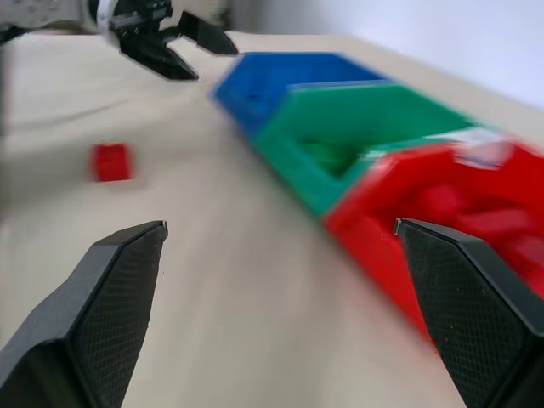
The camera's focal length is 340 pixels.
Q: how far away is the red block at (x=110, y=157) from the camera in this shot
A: 28.7 cm
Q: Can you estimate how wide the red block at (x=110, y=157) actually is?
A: 2.9 cm
